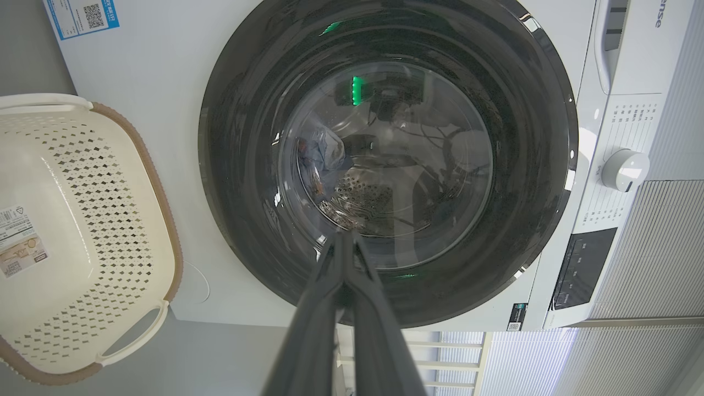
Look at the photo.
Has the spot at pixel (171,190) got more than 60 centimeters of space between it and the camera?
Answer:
nope
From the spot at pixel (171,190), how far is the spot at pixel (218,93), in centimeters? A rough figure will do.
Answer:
about 19 centimeters
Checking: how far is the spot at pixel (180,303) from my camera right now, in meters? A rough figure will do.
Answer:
about 0.50 meters
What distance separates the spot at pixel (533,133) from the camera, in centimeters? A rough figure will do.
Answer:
about 28 centimeters
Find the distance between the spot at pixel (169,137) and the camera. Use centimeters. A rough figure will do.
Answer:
about 36 centimeters
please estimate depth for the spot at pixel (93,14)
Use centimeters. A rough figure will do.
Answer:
about 31 centimeters
